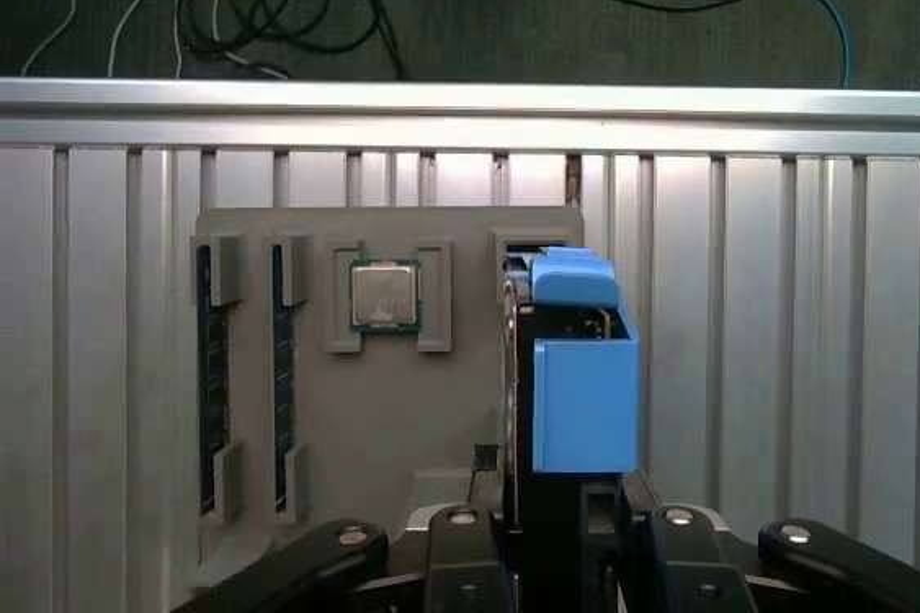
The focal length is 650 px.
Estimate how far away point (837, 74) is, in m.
1.207
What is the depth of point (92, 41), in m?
1.190
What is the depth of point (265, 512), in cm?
34.2
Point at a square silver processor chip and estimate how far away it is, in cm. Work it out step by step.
Pixel: (383, 285)
Edges: (384, 262), (384, 331)
Size in the image = 331 − 262 = 69 px
Actual size ≈ 3.5 cm
Depth = focal length × actual size / size in the image = 650 × 3.5 / 69 = 33.0 cm
